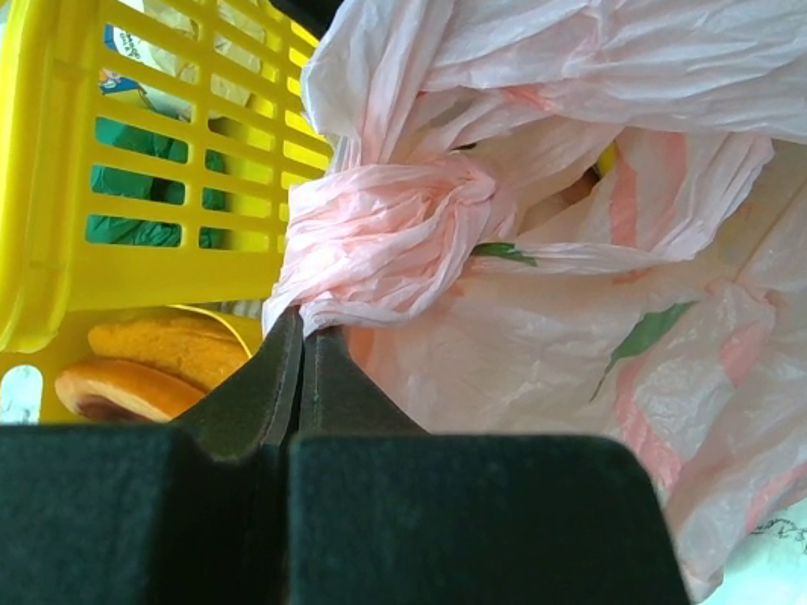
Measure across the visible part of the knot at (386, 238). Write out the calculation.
Real span ≈ 3.7 cm
Endpoints: (377, 165), (398, 321)
Span in the image = √((398 - 377)² + (321 - 165)²) = 157 px
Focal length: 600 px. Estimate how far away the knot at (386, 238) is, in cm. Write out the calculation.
Distance from the camera = focal length × real span / span in the image = 600 × 3.7 / 157 = 14.1 cm
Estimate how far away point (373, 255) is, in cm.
13.5
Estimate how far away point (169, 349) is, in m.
0.406
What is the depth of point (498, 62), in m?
0.143
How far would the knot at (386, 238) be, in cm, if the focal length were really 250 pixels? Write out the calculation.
Distance from the camera = focal length × real span / span in the image = 250 × 3.7 / 157 = 5.9 cm
